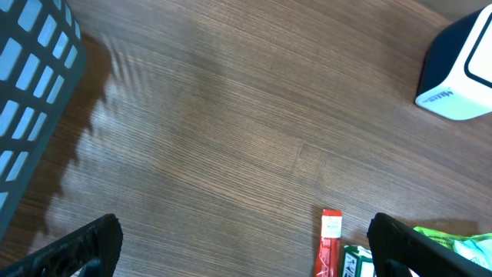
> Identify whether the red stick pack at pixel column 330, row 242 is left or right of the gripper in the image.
right
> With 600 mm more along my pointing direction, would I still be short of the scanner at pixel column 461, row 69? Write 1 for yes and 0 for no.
0
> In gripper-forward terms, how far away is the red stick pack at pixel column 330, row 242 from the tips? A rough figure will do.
15 cm
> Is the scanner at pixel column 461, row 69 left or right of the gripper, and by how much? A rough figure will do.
26 cm to the right
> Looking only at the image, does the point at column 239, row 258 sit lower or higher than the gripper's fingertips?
lower
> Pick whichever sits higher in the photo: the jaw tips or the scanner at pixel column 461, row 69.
the scanner at pixel column 461, row 69
